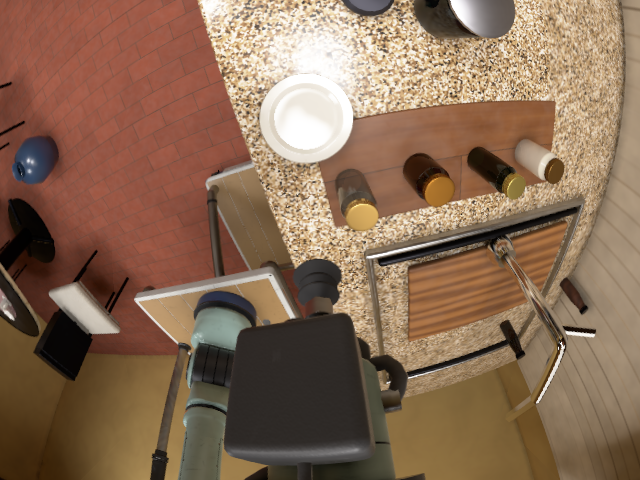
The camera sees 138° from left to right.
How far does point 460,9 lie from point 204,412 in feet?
2.429

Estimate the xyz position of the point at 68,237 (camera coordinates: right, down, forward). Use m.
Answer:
(-2.238, -0.022, 1.605)

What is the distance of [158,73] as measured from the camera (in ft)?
3.398

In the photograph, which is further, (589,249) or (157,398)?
(157,398)

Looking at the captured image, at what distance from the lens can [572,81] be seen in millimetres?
340

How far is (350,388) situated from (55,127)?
7.382 feet

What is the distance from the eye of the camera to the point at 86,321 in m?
1.529

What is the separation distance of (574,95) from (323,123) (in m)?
0.638

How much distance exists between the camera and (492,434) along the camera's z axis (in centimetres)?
136.8

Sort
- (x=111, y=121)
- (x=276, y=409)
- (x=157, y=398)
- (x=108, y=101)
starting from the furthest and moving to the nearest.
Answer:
(x=157, y=398) → (x=111, y=121) → (x=108, y=101) → (x=276, y=409)

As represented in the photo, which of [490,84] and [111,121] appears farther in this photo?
[111,121]

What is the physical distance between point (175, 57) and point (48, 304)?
372.1cm

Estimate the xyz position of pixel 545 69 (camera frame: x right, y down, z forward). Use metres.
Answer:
(0.490, -0.370, 0.339)

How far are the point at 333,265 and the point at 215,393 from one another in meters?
0.478

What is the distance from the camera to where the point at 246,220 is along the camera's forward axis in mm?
1479

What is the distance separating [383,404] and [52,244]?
3.002 meters

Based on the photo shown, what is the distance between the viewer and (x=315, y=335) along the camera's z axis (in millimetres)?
61

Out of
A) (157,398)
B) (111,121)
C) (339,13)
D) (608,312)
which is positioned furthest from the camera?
(157,398)

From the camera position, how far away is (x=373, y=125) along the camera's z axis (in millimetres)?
434

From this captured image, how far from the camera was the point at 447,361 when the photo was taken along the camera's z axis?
3.459 feet

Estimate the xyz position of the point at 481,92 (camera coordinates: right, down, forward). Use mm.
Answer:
(313, -286, 391)

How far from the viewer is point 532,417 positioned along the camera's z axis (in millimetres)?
1149

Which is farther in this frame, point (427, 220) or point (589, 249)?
point (589, 249)
